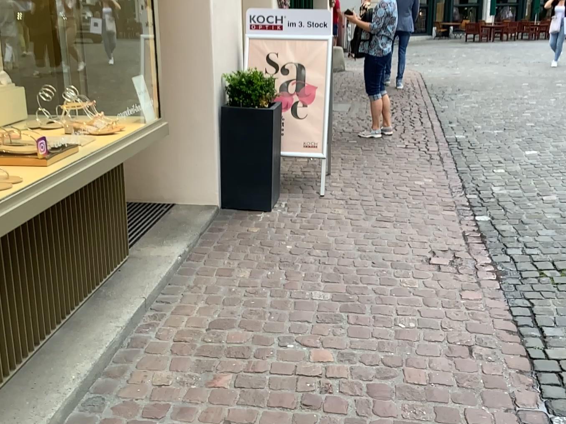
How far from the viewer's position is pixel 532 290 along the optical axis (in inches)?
131

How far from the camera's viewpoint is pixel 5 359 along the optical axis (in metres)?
2.38

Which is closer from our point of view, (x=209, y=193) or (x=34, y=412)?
(x=34, y=412)

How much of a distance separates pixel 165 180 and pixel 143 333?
177 cm

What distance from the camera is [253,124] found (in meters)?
4.36

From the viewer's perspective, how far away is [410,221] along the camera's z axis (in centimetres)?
434

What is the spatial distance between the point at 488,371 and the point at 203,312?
4.18ft

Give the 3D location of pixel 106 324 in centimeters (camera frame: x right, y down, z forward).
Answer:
(-74, 47, 281)

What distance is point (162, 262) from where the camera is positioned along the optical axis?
3.49 m

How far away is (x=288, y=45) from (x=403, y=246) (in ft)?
6.11

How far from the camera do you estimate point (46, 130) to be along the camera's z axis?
2.82 m

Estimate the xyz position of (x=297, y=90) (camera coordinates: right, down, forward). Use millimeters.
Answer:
(107, -904, 4883)

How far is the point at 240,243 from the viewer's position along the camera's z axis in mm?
3937

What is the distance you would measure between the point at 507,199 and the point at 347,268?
1.75 meters

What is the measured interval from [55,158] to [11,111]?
83cm

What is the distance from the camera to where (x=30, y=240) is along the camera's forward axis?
8.20ft

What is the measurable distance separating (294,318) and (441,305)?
712 mm

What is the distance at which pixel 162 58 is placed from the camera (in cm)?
427

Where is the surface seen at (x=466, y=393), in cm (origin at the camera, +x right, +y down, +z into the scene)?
(68, 67, 248)
